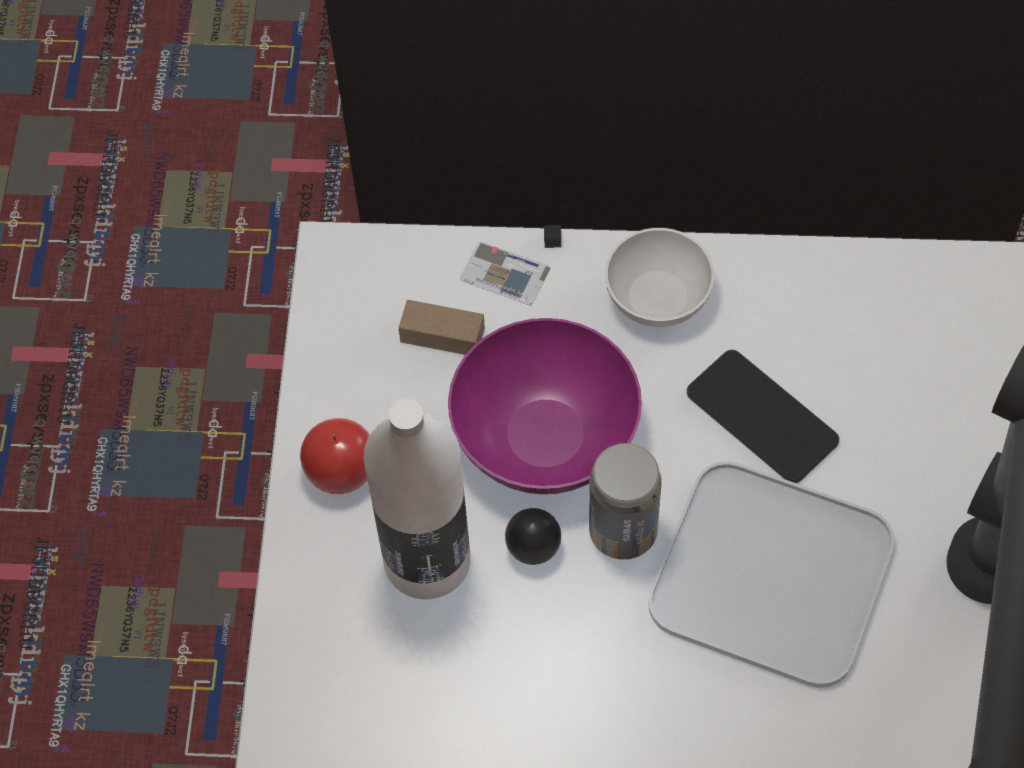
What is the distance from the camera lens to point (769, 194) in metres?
2.88

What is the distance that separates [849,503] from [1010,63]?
72.9cm

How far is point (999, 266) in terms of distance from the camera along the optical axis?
7.539ft

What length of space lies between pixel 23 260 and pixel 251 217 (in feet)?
1.12

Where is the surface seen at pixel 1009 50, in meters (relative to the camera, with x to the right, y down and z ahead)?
(0.601, -0.403, 2.579)

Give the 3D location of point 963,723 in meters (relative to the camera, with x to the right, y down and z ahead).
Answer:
(0.434, 0.326, 2.051)

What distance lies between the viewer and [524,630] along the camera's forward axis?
210.9cm

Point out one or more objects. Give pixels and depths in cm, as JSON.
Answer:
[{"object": "card", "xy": [505, 273], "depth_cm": 230.8}, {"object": "bottle", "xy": [418, 501], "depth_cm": 193.2}]

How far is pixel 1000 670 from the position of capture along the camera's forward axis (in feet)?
5.35

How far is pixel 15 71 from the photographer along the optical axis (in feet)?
10.94

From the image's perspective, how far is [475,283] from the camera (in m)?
2.30

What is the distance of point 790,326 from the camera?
2.27 metres

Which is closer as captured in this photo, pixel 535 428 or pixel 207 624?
pixel 535 428

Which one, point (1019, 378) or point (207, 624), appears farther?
point (207, 624)

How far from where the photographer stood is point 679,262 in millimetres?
2292

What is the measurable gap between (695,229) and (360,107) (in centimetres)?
51.7

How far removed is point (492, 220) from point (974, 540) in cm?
108.1

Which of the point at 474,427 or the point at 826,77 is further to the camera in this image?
the point at 826,77
